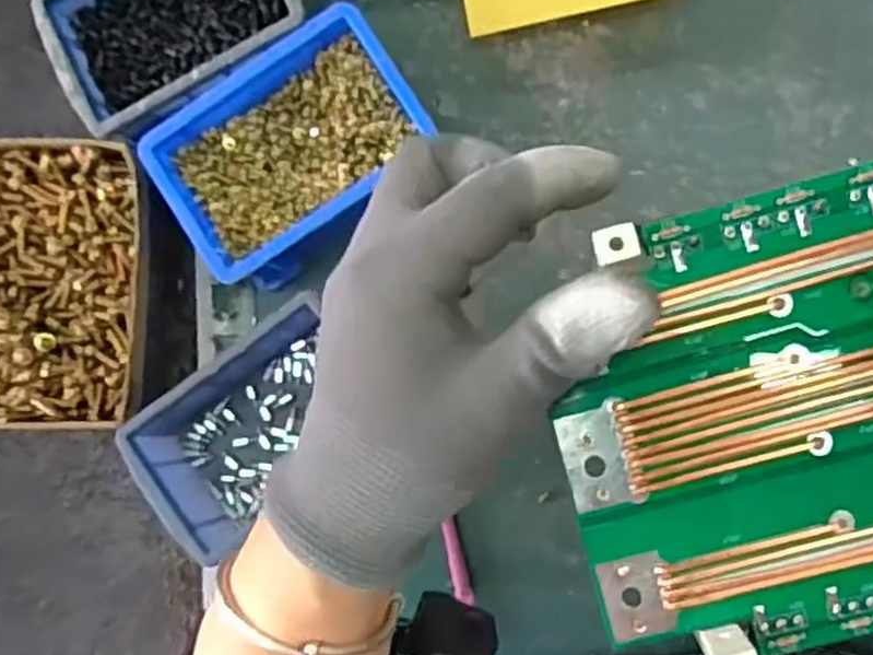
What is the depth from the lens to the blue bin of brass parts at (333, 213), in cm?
45.9
